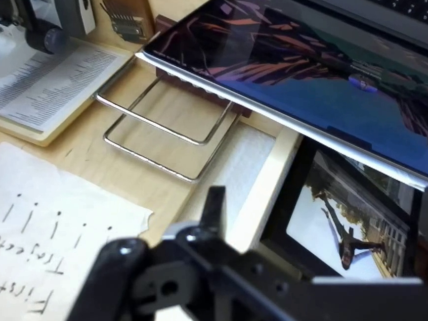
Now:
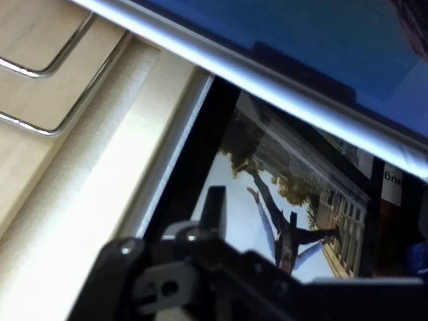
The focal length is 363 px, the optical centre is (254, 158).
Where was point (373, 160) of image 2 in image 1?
[412, 201]
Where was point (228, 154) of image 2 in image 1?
[309, 187]
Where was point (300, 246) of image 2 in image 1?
[356, 250]
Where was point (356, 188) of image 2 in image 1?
[398, 219]
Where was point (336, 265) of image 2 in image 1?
[383, 269]
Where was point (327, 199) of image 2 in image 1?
[375, 223]
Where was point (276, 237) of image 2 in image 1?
[339, 241]
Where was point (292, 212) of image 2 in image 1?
[350, 227]
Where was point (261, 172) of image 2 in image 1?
[329, 199]
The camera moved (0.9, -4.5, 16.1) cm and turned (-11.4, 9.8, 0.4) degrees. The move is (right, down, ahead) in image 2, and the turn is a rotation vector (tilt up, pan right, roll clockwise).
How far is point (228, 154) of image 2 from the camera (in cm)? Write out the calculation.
In image 1: (309, 187)
Lens distortion: small
Corrected for the turn = (309, 187) rotated by (11.4, -9.8, -0.4) degrees = (246, 114)
Parallax in y = 114 − 154 = -40 px
Pixels from centre = 114 − 158 = -44 px
Depth = (focal length × move down − pixels from centre × move ahead) / parallax = (363 × (-4.5) − (-44) × 16.1) / (-40) = (-1633.5 − (-708.4)) / (-40) = -925.1 / (-40) = 23.1 cm
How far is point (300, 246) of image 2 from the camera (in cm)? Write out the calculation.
In image 1: (356, 250)
Lens distortion: small
Corrected for the turn = (356, 250) rotated by (11.4, -9.8, -0.4) degrees = (290, 174)
Parallax in y = 174 − 246 = -72 px
Pixels from centre = 174 − 158 = 16 px
Depth = (focal length × move down − pixels from centre × move ahead) / parallax = (363 × (-4.5) − 16 × 16.1) / (-72) = (-1633.5 − 257.6) / (-72) = -1891.1 / (-72) = 26.3 cm
